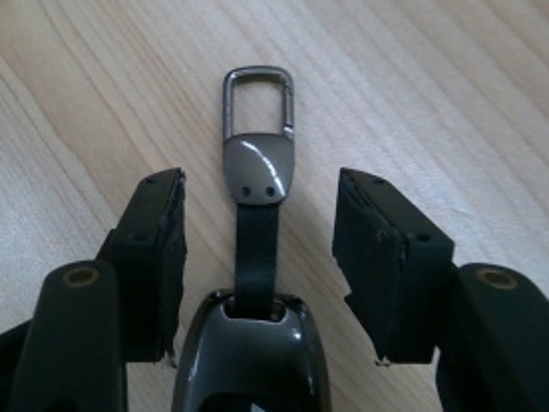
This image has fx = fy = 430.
Not the length, the width: how wide is the key clip at 257,162? Use centimetres. Roughly is fine.
2 centimetres.
I'd like the real length of the key clip at 257,162, please. Use centimetres. Roughly is fine.
4 centimetres.
In this picture, how far from the camera is the key clip at 257,162? Use centimetres. Roughly is fine.
12 centimetres.
